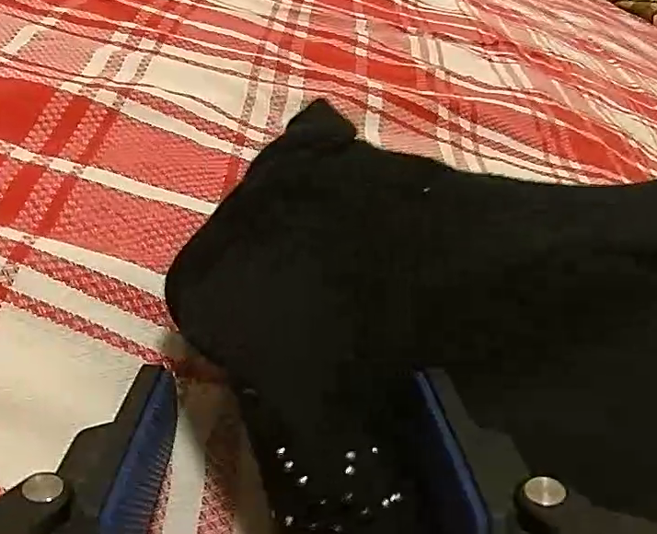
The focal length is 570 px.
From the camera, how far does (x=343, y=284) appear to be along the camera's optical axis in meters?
0.115

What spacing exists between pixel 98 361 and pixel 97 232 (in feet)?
0.135

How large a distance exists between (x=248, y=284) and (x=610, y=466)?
0.092m

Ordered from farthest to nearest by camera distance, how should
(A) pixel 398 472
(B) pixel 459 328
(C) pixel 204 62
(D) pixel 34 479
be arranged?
(C) pixel 204 62 > (B) pixel 459 328 > (A) pixel 398 472 > (D) pixel 34 479

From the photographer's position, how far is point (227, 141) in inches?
7.92

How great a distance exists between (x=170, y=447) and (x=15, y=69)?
0.159 metres

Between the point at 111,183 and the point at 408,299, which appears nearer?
the point at 408,299

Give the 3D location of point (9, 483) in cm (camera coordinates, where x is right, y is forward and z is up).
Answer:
(-5.9, 8.9, -4.2)

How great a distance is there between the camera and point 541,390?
0.406 feet

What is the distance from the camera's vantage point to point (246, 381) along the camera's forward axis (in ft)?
0.343

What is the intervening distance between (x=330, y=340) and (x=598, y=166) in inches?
10.39

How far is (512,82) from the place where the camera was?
37.4 centimetres

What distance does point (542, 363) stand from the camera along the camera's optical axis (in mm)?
127

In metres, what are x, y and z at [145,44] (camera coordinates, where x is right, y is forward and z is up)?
(-0.083, 0.237, 0.102)

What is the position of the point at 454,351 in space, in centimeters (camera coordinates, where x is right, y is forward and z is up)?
(2.7, 12.0, -1.8)

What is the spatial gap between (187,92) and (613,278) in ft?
0.559

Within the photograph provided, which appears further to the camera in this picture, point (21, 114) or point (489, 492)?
point (21, 114)

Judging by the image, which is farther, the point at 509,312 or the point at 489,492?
the point at 509,312

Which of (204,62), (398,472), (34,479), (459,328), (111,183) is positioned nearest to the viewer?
(34,479)

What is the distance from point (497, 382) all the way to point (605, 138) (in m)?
0.302

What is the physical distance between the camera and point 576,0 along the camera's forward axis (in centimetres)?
101.9

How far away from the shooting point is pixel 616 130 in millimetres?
381

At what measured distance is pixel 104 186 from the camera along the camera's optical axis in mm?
156
